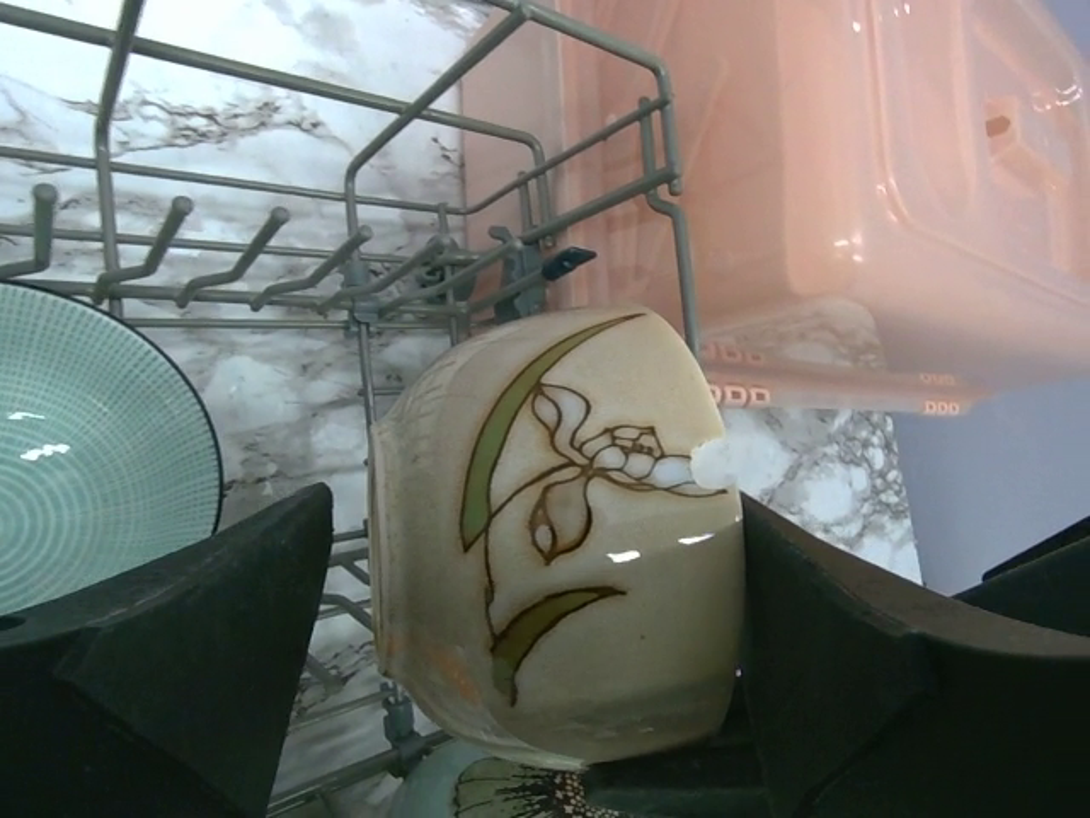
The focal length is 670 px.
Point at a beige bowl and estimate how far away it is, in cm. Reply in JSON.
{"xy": [557, 570], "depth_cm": 11.9}
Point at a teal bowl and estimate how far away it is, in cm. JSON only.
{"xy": [111, 464], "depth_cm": 21.5}
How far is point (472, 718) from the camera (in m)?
0.131
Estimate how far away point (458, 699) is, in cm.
13.1
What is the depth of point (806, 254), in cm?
21.2
